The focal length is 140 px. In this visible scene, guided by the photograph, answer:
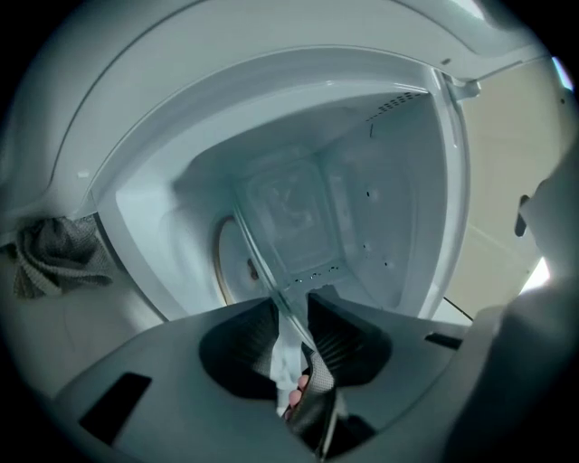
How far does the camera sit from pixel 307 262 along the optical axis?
286mm

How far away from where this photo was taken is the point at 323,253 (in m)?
0.298

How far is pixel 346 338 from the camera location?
5.7cm

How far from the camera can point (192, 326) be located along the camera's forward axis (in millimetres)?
47
